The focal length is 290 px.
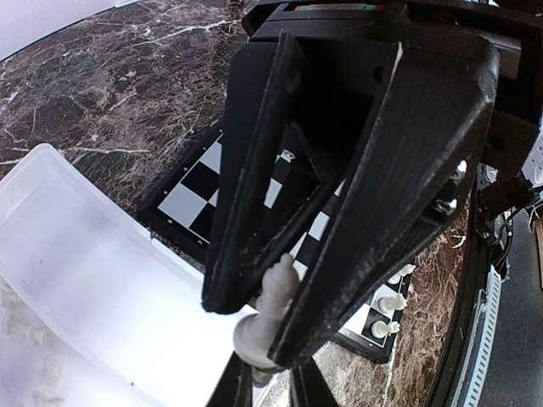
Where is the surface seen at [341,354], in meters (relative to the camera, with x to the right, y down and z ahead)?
(0.076, 0.148, 0.255)

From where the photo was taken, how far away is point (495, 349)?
326 millimetres

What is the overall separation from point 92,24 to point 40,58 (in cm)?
10.6

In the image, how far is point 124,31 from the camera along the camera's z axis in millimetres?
348

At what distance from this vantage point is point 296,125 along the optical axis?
0.286 feet

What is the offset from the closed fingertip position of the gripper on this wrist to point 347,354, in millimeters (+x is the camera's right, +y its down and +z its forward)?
(81, 96, 164)

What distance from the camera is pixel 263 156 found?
7.7 cm

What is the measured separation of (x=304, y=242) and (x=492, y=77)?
0.801 ft

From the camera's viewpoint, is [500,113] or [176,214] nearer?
[500,113]

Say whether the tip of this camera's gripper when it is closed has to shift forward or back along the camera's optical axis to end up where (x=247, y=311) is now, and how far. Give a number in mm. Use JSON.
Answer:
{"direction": "forward", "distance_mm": 147}

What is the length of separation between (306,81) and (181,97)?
0.284 meters

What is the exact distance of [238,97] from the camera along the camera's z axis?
78mm

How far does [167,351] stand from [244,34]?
46.9cm

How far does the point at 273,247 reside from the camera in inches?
3.72

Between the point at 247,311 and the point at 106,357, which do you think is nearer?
the point at 106,357

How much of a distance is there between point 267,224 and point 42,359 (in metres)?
0.219

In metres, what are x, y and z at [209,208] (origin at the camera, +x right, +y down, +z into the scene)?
(-0.049, 0.003, 0.259)

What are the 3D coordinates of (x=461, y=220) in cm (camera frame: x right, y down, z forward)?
(34.1, 2.8, 42.3)

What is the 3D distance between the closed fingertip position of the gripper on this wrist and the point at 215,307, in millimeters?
31

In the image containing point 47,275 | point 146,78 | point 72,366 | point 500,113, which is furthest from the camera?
point 146,78

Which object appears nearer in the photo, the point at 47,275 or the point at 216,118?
the point at 47,275

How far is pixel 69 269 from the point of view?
0.202 meters

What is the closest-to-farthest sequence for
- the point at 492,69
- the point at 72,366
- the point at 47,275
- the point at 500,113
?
the point at 492,69
the point at 500,113
the point at 72,366
the point at 47,275

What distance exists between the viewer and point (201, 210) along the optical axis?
255 millimetres

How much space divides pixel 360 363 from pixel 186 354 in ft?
0.566

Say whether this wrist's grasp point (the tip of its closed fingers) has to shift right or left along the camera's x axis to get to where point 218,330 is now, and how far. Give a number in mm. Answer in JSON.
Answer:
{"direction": "left", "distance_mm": 40}

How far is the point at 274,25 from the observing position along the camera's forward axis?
0.079 m
